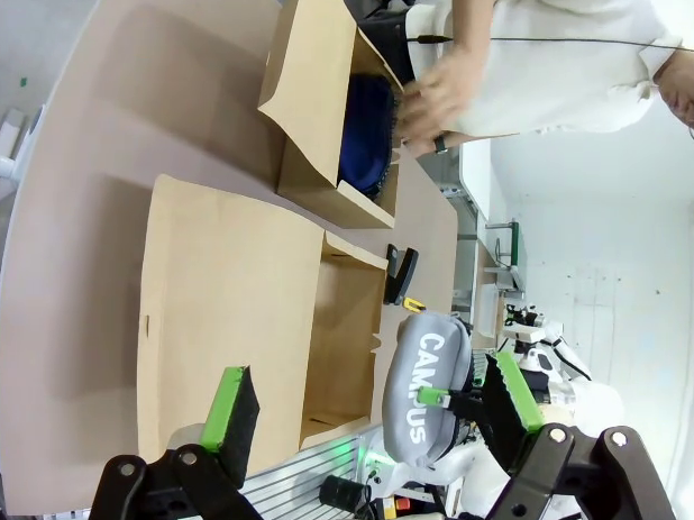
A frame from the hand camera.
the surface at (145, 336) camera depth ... 0.25 m.
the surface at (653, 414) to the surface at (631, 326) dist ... 0.77 m.
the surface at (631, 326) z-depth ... 2.76 m.
